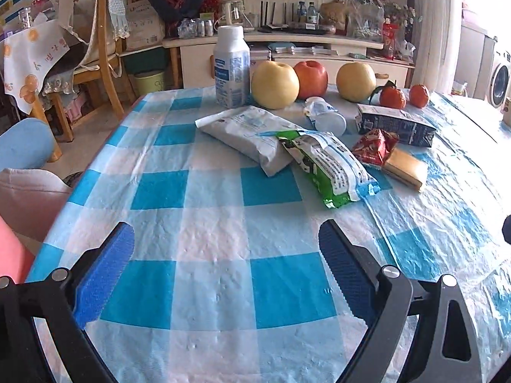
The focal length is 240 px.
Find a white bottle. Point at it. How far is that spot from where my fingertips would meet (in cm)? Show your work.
Where the fingertips would meet: at (228, 220), depth ≈ 13.1 cm
White bottle: at (233, 70), depth ≈ 34.8 cm
Ahead = object depth - fingertip depth = 34.8 - 13.1 = 21.7 cm
Right of the fingertips ≈ 0.7 cm
Down from the fingertips ≈ -17.1 cm
Straight-line distance = √(ahead² + right² + down²) = √(21.7² + 0.7² + (-17.1)²) = 27.6 cm
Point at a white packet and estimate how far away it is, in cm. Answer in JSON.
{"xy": [250, 139], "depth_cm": 26.7}
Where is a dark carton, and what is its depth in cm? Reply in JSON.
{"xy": [396, 125], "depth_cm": 27.4}
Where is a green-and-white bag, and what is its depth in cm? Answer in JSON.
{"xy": [327, 166], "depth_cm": 21.0}
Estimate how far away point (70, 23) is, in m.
0.83
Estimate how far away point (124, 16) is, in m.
1.11
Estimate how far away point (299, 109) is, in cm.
37.5
